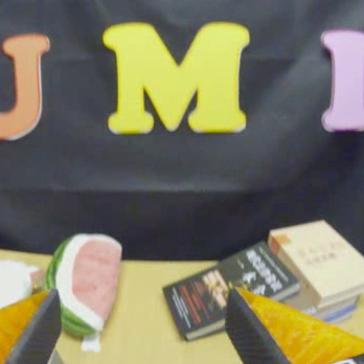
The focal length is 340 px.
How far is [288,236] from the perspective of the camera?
2.509 ft

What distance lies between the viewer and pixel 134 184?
894 mm

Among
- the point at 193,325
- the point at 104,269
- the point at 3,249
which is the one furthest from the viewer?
the point at 3,249

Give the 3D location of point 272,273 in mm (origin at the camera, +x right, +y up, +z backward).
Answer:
(187, -218, -656)

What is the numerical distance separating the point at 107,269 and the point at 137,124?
1.367 feet

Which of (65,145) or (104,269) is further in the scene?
(65,145)

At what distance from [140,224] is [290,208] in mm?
430

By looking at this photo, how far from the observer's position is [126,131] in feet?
2.783

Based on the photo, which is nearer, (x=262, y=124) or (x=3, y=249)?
(x=262, y=124)

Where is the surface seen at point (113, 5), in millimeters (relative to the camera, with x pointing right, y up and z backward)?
(-165, 502, -721)

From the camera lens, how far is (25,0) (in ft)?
2.292

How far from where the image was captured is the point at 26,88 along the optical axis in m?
0.797

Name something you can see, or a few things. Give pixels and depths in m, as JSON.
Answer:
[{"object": "watermelon-slice toy", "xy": [90, 282], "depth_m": 0.641}, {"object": "white plush", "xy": [0, 284], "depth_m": 0.618}, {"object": "dark book", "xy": [201, 302], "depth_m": 0.659}]

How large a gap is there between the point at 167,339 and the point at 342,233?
26.28 inches

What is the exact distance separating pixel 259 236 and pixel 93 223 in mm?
483

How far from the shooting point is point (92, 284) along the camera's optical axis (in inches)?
25.15

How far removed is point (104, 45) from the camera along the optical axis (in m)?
0.760

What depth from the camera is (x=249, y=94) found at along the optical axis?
82.1cm
